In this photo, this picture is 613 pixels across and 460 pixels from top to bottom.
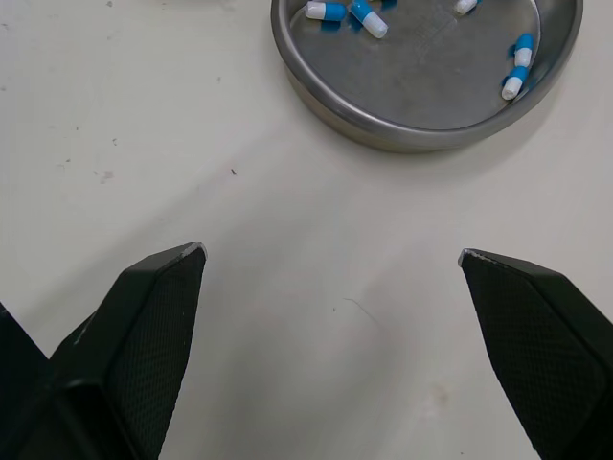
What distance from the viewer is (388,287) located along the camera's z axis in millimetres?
152

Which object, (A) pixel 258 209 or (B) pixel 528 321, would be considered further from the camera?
(A) pixel 258 209

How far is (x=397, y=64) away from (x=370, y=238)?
0.093 meters

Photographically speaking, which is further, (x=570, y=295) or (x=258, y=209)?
(x=258, y=209)

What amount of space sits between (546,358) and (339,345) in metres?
0.085

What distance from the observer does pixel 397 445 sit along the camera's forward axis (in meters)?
0.136

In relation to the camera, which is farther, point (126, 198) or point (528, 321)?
point (126, 198)

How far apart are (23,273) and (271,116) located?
0.116 m

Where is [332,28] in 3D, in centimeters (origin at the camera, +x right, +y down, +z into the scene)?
(1.4, -10.0, 17.9)

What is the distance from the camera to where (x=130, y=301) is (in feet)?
0.215

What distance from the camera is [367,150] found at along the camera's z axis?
0.170 meters

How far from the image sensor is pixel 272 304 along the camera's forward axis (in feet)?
0.472

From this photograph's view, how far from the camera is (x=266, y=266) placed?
148 millimetres

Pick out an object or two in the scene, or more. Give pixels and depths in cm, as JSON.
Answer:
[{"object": "blue-whites", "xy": [369, 20], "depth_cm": 18.1}]

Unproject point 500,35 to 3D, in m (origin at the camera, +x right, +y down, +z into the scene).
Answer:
(0.108, -0.109, 0.202)

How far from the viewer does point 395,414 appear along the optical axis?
13.9cm

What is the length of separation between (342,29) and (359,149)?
63mm

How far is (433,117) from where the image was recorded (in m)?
0.181
